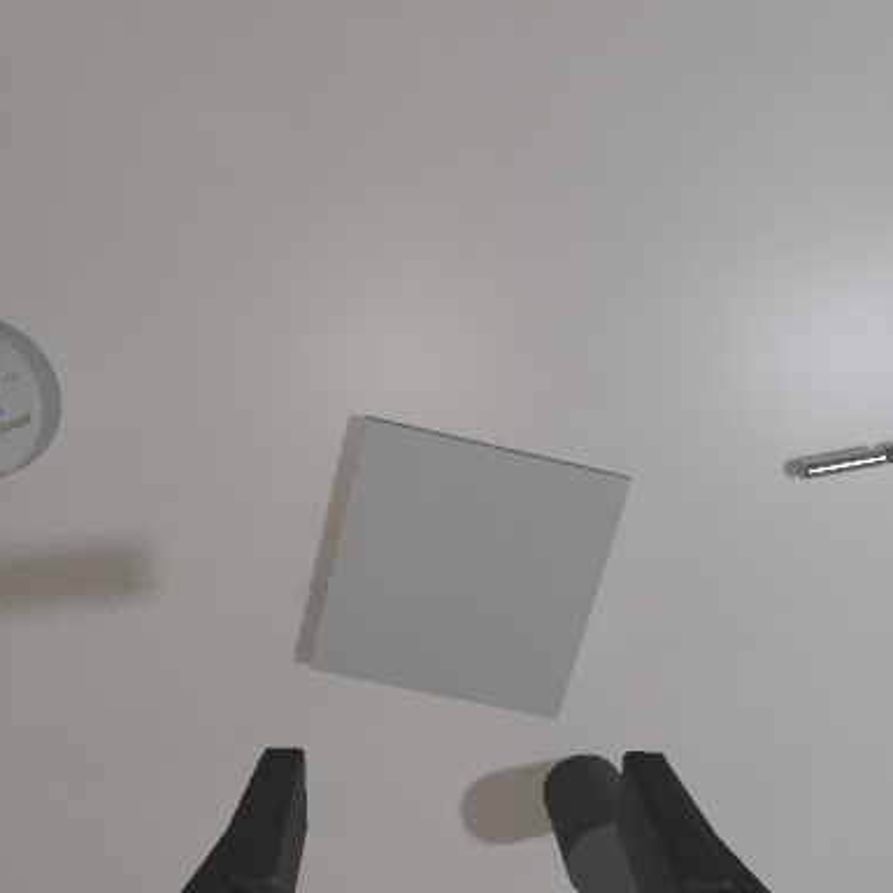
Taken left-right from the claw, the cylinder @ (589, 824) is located 54 mm right.
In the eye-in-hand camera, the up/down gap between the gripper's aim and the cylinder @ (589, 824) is 94 mm down.
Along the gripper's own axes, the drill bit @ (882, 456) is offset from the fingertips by 162 mm right, 32 mm up and 135 mm forward.
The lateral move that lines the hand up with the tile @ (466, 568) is 10 mm right.
